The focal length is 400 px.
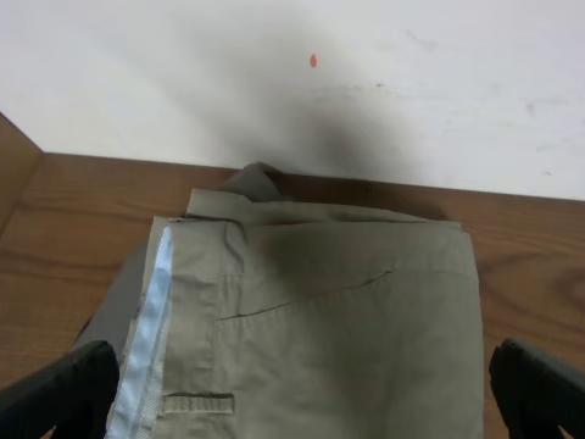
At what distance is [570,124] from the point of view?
0.323m

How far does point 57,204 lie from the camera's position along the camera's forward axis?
1.563ft

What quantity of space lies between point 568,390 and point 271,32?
292mm

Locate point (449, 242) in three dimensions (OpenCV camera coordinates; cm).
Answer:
(13.5, 1.9, 33.5)

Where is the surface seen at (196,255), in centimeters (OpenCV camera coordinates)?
(-7.7, 2.9, 32.1)

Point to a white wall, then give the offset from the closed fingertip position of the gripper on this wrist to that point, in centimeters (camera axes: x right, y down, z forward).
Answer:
[462, 84], offset (13.2, -14.0, 21.2)

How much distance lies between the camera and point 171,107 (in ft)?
1.293

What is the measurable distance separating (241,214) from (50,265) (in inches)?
9.93

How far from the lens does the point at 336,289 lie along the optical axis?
314 millimetres

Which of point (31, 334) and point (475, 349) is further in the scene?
point (31, 334)

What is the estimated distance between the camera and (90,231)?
1.493 feet

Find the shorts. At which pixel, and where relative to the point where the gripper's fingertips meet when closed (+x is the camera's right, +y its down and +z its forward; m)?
(327, 329), offset (0.025, 0.051, 0.210)

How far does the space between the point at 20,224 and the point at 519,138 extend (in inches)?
21.33

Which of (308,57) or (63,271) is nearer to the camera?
(308,57)

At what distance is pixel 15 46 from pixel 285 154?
261 millimetres

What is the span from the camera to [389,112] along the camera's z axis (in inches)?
13.74

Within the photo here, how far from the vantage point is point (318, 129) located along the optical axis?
388 millimetres

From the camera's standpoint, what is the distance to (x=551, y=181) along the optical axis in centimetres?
39.7

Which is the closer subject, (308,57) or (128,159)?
(308,57)
